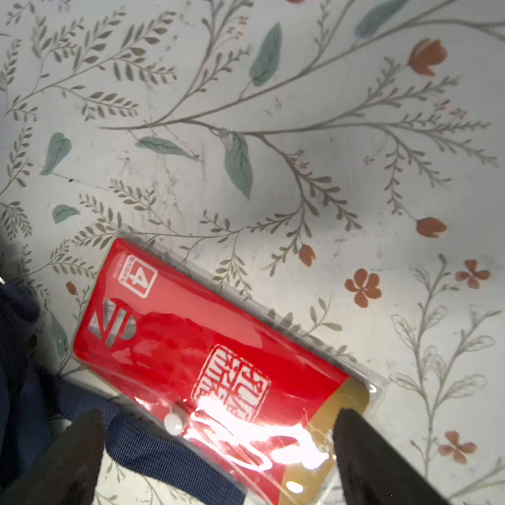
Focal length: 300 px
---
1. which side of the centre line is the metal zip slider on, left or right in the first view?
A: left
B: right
A: left
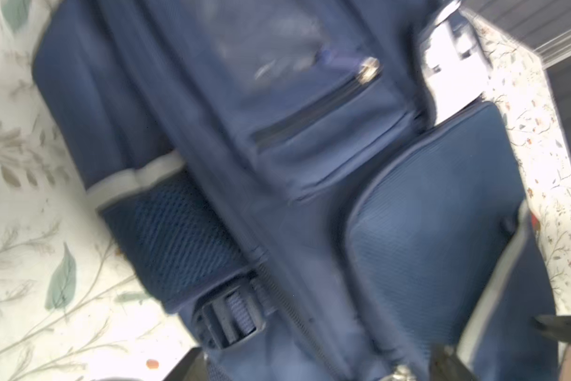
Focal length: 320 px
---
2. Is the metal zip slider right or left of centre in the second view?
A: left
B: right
B: right
